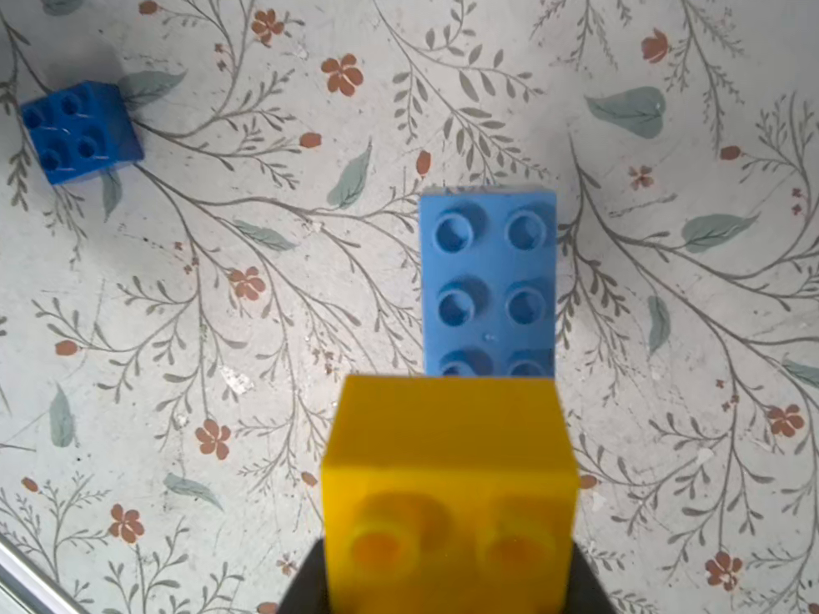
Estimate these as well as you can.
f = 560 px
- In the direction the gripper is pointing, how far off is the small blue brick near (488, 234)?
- ~5.2cm.
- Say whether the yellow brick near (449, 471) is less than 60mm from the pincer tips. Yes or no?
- Yes.
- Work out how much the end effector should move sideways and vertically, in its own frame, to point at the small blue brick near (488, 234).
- 0.7cm to the right, 3.4cm up.
